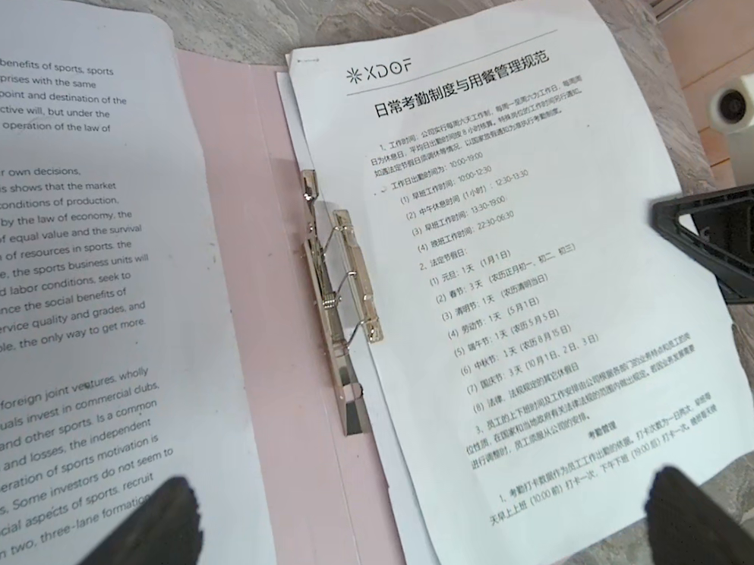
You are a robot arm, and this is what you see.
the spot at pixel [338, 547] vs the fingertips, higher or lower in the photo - Lower.
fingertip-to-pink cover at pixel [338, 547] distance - 17.6 cm.
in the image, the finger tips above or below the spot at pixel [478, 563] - Above.
